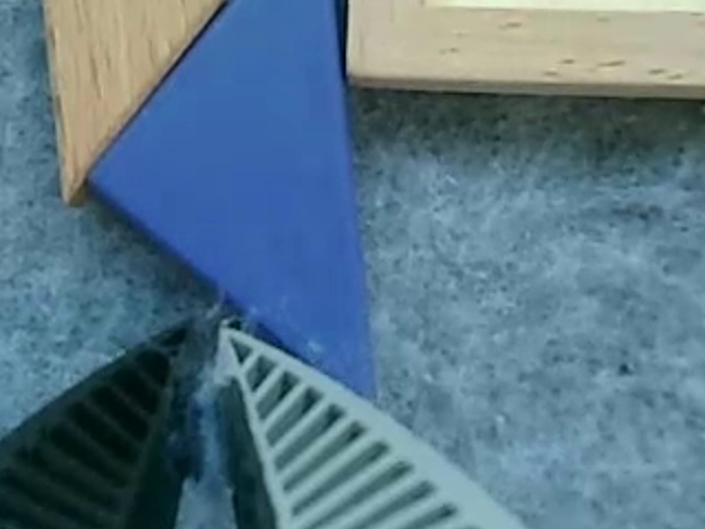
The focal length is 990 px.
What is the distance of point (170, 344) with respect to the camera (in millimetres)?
125

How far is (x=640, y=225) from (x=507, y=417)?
30 mm

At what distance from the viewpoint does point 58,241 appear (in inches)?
5.27

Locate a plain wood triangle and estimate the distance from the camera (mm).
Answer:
[115, 12], 126 mm

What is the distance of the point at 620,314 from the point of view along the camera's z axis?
134 mm

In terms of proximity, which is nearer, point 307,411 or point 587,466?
point 307,411

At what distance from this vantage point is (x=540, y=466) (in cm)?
13.4

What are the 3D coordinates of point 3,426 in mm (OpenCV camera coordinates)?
(-48, 22, 134)

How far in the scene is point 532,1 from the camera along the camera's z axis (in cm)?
13.0

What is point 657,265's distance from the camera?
0.134 metres

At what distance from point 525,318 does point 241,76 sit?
49 millimetres

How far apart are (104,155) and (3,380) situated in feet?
0.114

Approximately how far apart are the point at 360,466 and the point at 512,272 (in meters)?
0.043

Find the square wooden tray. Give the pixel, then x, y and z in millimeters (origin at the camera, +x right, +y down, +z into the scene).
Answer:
[620, 49], at (33, -26, 124)

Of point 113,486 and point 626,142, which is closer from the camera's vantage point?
point 113,486

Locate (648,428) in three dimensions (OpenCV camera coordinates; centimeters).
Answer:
(3.8, 2.1, 13.4)

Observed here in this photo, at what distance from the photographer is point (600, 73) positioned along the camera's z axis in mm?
124

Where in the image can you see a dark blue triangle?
(247, 159)

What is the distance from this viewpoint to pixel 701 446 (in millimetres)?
134
